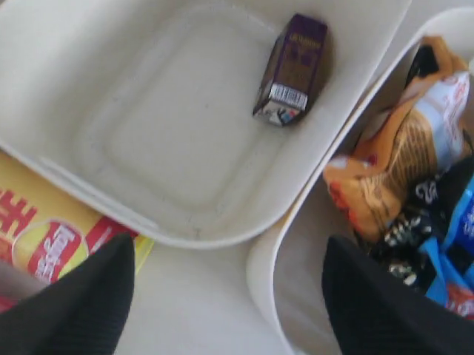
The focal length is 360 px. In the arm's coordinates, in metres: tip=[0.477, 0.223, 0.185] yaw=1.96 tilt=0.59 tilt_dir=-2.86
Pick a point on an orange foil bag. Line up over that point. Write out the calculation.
Orange foil bag: pixel (400, 171)
Going straight down, the gripper lands at: (213, 250)
Error right in the image ≈ 0.108 m
Error up in the image ≈ 0.051 m
Image right, in the arm's axes = (cos(yaw), sin(yaw)) = (cos(1.96), sin(1.96)) = (-0.379, 0.925)
Image up, in the arm's axes = (-sin(yaw), cos(yaw)) = (-0.925, -0.379)
Move = error right · image right + error up · image up = 0.108 · (-0.379, 0.925) + 0.051 · (-0.925, -0.379) = (-0.088, 0.081) m
New position = tip + move = (0.477, 0.223) + (-0.088, 0.081) = (0.389, 0.304) m
Distance to move = √((-0.088)² + 0.081²) = 0.120 m
Lined up to begin with (within 0.02 m)? 0.120 ≥ 0.02, so no
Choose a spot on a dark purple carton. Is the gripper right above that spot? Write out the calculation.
Dark purple carton: pixel (291, 70)
Going straight down, the gripper lands at: (213, 250)
Error right in the image ≈ 0.057 m
Error up in the image ≈ 0.144 m
Image right, in the arm's axes = (cos(yaw), sin(yaw)) = (cos(1.96), sin(1.96)) = (-0.379, 0.925)
Image up, in the arm's axes = (-sin(yaw), cos(yaw)) = (-0.925, -0.379)
Move = error right · image right + error up · image up = 0.057 · (-0.379, 0.925) + 0.144 · (-0.925, -0.379) = (-0.155, -0.002) m
New position = tip + move = (0.477, 0.223) + (-0.155, -0.002) = (0.322, 0.221) m
Distance to move = √((-0.155)² + (-0.002)²) = 0.155 m
Lined up (within 0.02 m)? 0.155 ≥ 0.02, so no
